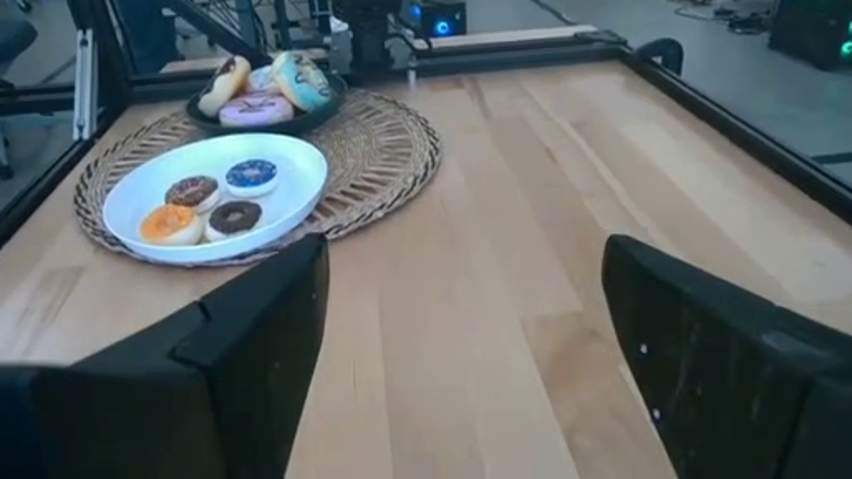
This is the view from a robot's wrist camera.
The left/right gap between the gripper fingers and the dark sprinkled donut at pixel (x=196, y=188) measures 8.1 inches to the left.
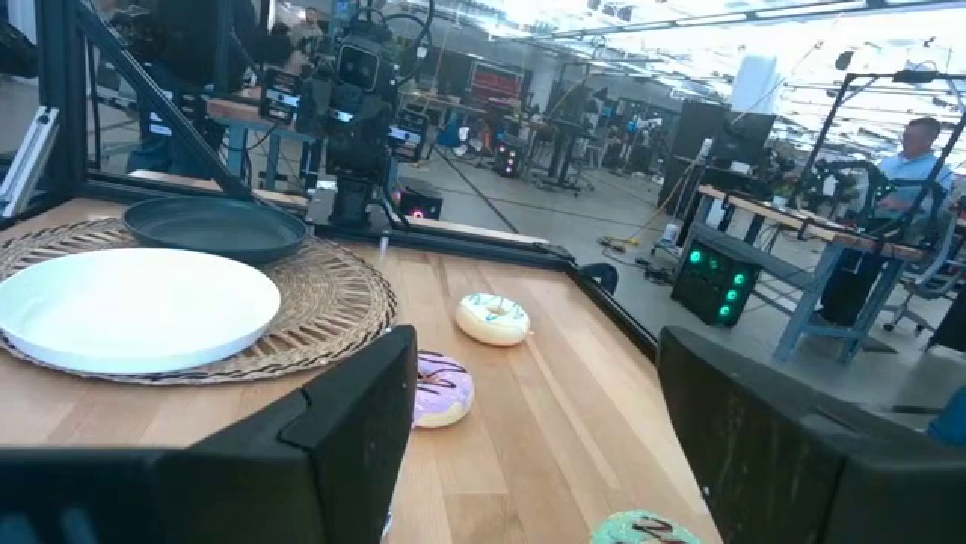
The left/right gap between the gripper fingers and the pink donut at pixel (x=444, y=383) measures 1.6 inches to the left.
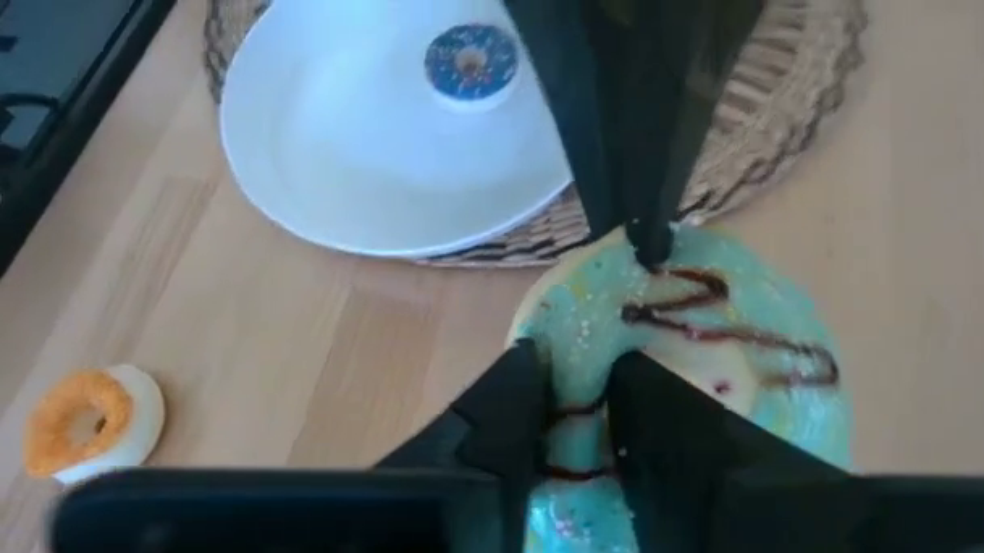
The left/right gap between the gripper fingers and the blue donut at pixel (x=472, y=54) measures 1.3 inches to the left.
